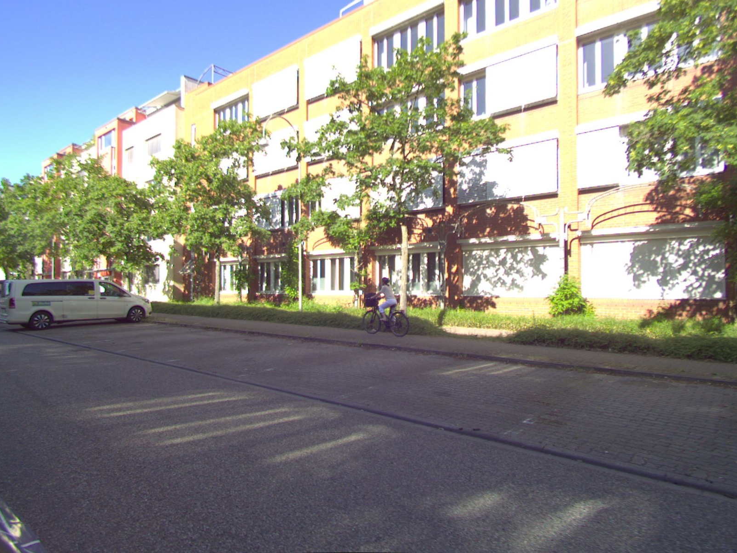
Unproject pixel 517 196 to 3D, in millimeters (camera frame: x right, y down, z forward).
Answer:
(5575, -2924, 17338)

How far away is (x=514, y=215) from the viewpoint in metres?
17.6

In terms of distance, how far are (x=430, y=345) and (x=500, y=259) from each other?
26.7 ft

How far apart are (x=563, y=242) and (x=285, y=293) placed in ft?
46.0

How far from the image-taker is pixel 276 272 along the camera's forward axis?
2742 cm

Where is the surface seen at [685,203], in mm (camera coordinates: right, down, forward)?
(9695, -2161, 14298)

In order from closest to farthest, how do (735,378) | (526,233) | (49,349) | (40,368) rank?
1. (735,378)
2. (40,368)
3. (49,349)
4. (526,233)

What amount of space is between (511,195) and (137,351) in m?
13.6

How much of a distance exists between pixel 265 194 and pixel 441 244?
1320cm

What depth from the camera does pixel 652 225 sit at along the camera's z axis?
47.9 ft

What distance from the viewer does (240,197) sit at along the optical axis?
70.0 ft

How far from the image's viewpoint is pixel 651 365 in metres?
8.55

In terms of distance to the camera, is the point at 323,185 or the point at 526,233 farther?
the point at 526,233

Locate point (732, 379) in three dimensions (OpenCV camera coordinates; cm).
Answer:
(557, 153, 717)

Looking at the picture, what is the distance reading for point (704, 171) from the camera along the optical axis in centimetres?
1408

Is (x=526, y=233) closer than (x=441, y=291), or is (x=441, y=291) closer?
(x=526, y=233)

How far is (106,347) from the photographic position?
12146 mm

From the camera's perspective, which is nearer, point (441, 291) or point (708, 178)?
point (708, 178)

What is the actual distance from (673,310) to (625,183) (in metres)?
4.20

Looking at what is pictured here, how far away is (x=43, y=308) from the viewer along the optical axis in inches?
663

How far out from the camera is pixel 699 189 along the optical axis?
13124 mm

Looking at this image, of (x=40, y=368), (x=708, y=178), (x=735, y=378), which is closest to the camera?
(x=735, y=378)

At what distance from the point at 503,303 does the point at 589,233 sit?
395 centimetres
